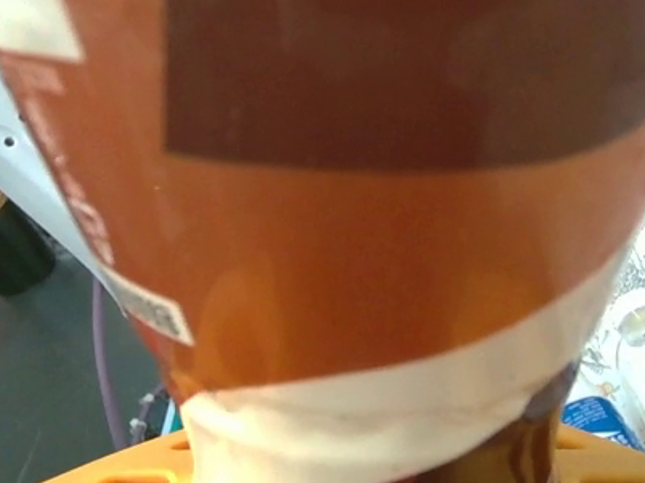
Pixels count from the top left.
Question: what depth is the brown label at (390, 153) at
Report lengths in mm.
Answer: About 44 mm from the camera.

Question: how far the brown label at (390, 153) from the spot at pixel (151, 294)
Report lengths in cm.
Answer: I get 2.5 cm.

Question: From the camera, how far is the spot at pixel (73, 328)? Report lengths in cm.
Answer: Its depth is about 72.5 cm.

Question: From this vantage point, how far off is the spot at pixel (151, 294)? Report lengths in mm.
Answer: Somewhere near 56 mm.

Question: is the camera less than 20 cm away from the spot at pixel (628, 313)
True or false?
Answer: False

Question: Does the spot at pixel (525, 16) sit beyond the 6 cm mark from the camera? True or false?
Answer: False

